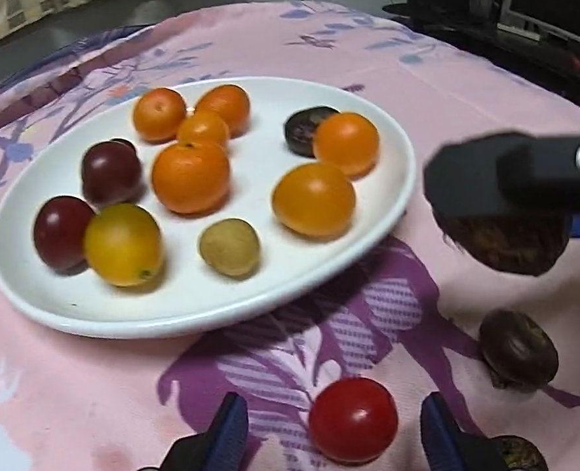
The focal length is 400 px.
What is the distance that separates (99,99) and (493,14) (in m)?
1.500

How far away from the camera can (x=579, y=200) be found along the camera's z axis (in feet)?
0.218

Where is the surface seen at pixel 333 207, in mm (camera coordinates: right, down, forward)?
(20, -13, 186)

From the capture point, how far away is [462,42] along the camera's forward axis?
3.383 ft

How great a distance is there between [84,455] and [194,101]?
0.271 m

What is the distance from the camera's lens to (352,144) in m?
0.224

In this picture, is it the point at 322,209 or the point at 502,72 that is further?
the point at 502,72

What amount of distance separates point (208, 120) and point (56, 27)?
92.2cm

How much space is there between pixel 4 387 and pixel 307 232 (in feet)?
0.562

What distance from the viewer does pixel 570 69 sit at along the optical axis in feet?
2.527

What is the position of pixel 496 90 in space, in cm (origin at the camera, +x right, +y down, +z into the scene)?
(20.7, -16.1, 36.3)

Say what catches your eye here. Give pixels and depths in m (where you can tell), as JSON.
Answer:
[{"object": "red tomato", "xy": [352, 420], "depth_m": 0.117}, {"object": "white plate", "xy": [29, 291]}]

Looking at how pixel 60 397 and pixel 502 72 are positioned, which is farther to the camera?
pixel 502 72

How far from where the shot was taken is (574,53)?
86.2 centimetres

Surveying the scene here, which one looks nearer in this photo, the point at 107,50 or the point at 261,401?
the point at 261,401

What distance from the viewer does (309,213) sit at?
0.186 m

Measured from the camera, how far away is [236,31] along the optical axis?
0.577 meters

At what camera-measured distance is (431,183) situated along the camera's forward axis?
92 mm
